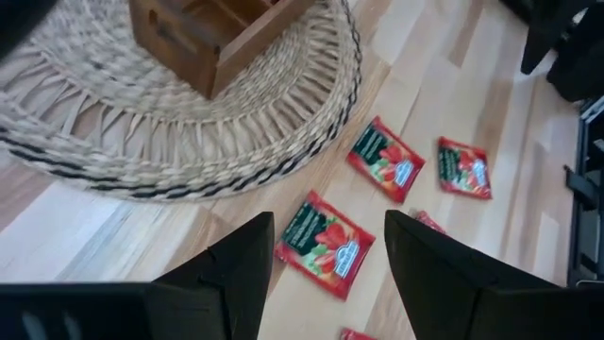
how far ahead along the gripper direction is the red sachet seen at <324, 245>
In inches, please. 5.1
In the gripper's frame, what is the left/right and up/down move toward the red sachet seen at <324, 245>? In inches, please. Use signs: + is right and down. 0.3, 3.6
